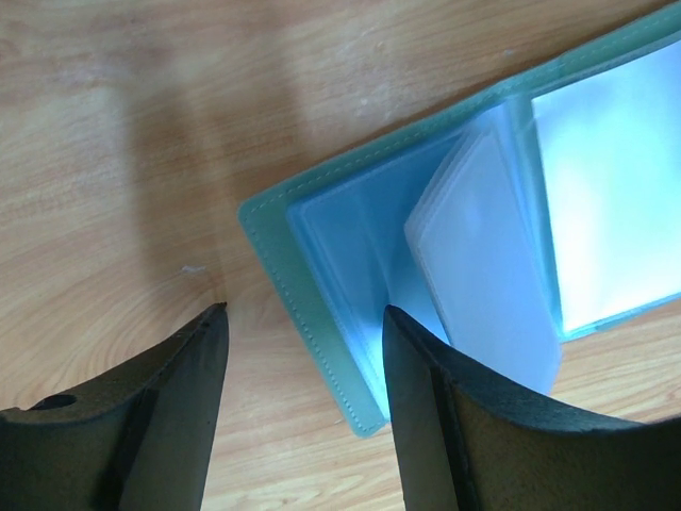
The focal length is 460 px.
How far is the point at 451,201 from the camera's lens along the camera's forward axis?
0.453 feet

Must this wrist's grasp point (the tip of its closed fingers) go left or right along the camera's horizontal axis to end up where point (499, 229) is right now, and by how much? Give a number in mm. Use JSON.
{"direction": "right", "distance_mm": 62}

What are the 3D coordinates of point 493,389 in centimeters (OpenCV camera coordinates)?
(2.7, 2.4, 8.5)

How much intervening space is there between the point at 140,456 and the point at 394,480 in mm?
162

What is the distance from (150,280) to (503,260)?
112 mm

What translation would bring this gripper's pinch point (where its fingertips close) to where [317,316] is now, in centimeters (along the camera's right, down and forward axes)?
(0.4, 0.2, 0.7)

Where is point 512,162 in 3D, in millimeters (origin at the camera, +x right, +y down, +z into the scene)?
(52, -28, 144)

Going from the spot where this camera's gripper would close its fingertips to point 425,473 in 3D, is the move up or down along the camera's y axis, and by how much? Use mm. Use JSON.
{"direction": "down", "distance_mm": 26}

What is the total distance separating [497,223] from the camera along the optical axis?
14.7 centimetres

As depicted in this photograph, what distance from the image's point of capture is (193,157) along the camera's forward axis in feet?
0.415

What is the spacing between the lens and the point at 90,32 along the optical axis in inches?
4.28

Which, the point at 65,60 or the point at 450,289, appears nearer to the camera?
the point at 65,60

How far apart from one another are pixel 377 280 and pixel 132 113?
8.8cm

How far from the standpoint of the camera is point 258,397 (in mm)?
168

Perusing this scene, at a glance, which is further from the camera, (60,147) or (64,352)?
(64,352)

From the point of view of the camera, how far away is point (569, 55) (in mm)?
137

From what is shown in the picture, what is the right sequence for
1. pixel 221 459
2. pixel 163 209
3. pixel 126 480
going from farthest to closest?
pixel 221 459
pixel 163 209
pixel 126 480

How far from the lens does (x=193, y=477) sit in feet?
0.329

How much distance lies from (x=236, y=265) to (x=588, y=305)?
0.418 feet

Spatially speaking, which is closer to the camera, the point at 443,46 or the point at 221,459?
the point at 443,46

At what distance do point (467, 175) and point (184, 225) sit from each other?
8.5 centimetres

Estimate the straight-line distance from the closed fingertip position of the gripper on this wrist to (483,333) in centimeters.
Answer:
5.9

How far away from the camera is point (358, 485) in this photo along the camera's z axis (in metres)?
0.200

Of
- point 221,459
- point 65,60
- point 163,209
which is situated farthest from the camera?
point 221,459

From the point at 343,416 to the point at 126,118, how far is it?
131mm

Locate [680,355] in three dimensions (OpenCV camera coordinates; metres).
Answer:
(0.145, 0.043, 0.205)

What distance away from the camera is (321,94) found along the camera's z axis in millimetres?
127
